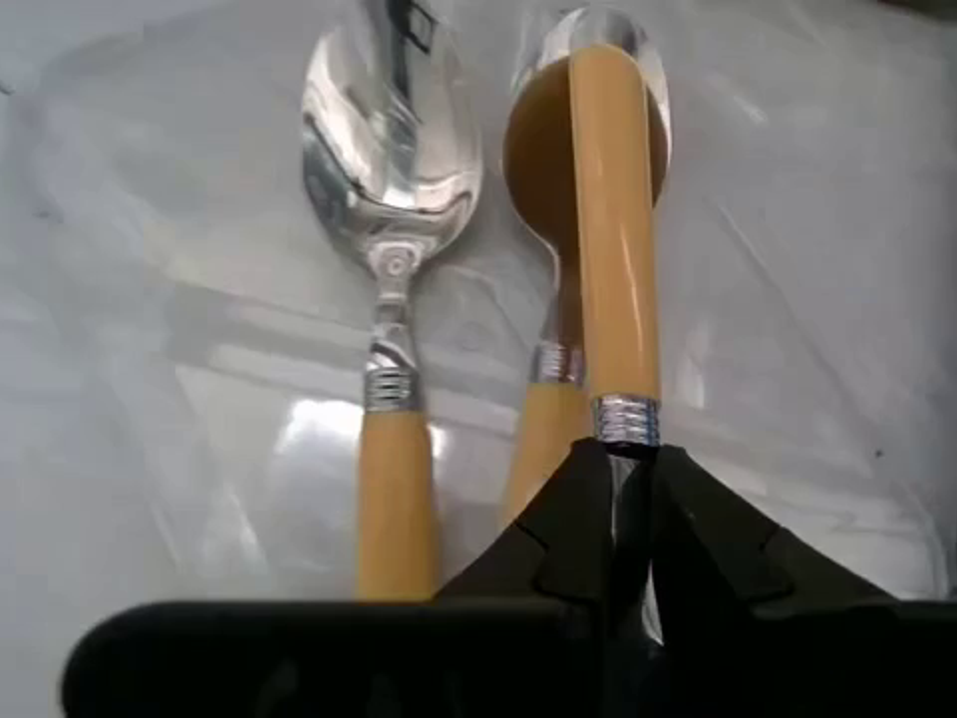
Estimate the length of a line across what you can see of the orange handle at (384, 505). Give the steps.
Actual size ≈ 1.4 cm
Endpoints: (359, 505), (433, 505)
Apparent size = 433 - 359 = 74 px
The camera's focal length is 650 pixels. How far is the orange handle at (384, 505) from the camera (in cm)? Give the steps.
Depth = focal length × actual size / apparent size = 650 × 1.4 / 74 = 12.3 cm
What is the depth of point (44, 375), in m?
0.141
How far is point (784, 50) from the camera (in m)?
0.189
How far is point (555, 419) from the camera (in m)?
0.135
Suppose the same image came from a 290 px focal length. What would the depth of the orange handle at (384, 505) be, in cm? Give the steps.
Depth = focal length × actual size / apparent size = 290 × 1.4 / 74 = 5.5 cm
